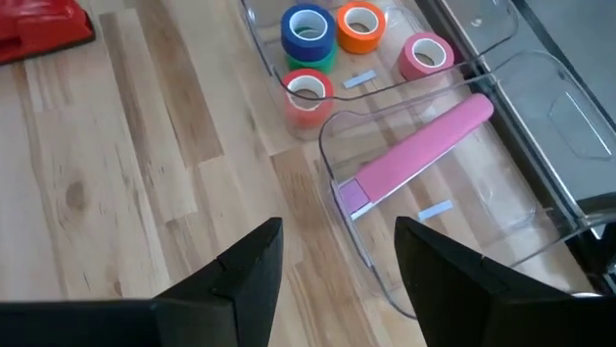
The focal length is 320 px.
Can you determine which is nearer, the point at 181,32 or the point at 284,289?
the point at 284,289

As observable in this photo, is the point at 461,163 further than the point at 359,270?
Yes

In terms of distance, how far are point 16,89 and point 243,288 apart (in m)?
0.440

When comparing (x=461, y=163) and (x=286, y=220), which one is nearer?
(x=286, y=220)

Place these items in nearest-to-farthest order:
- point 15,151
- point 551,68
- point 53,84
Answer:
point 551,68 → point 15,151 → point 53,84

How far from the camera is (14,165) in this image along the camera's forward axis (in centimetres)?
32.8

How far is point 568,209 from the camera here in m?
0.340

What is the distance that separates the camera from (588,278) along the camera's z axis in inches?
13.28

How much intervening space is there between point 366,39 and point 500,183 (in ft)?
0.763

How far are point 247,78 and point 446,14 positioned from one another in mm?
274

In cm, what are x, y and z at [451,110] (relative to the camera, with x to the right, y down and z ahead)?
(13.9, -6.1, 30.6)

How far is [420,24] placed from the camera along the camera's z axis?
1.422 ft

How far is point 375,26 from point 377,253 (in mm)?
271

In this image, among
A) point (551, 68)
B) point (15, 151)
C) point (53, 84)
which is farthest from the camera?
point (53, 84)

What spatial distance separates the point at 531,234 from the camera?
351mm

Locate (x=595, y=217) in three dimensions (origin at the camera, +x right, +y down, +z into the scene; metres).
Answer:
(0.304, 0.046, 0.331)

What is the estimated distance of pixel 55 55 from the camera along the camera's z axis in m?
0.372

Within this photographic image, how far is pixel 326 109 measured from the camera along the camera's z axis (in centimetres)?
35.3

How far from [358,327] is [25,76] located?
0.451 m

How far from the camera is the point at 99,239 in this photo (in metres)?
0.313

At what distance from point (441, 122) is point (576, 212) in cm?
19.1

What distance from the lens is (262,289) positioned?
0.079 metres

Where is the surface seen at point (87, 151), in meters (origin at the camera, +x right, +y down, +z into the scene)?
(-0.235, -0.023, 0.340)
